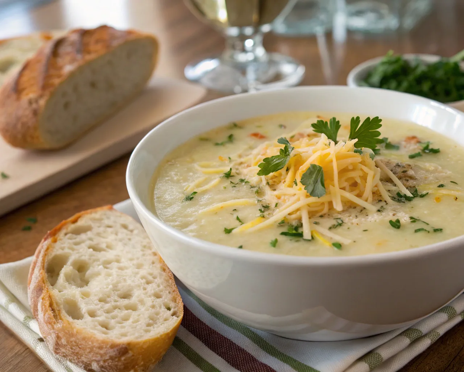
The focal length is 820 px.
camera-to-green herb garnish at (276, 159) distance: 11.7 in
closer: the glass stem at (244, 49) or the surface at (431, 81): the surface at (431, 81)
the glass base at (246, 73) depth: 19.8 in
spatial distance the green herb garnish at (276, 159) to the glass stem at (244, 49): 8.9 in
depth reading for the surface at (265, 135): 13.5 in
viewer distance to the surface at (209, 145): 13.3 in
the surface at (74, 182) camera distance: 15.8 in
